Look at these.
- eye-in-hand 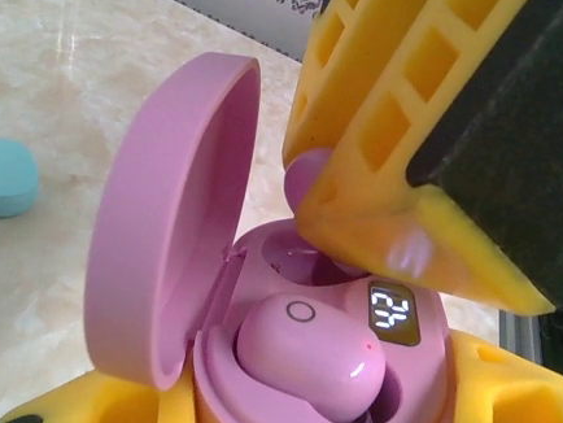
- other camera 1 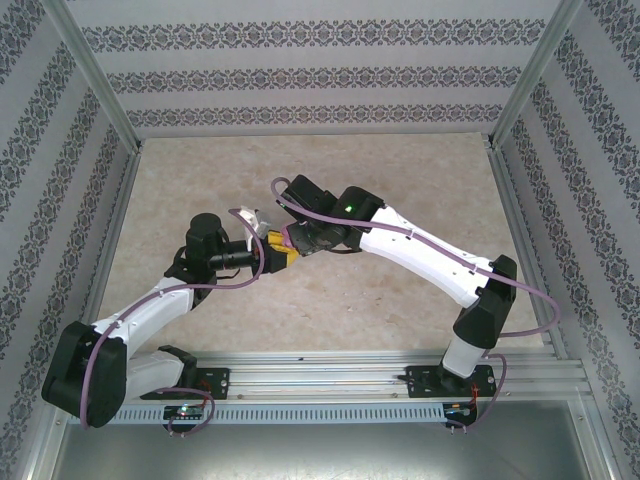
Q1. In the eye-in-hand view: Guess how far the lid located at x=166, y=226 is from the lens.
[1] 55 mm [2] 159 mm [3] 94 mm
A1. 1

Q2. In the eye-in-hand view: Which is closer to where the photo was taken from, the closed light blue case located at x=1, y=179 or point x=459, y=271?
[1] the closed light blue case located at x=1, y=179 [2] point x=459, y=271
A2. 2

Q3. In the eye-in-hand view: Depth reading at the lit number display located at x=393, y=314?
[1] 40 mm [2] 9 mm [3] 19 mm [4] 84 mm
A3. 4

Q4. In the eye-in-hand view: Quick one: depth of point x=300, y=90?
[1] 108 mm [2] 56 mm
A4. 1

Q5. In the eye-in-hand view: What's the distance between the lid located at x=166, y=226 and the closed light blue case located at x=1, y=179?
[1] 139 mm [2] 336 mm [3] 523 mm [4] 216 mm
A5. 2

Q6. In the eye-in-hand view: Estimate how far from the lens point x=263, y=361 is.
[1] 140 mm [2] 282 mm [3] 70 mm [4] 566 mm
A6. 3

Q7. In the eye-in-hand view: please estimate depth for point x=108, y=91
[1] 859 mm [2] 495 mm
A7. 2

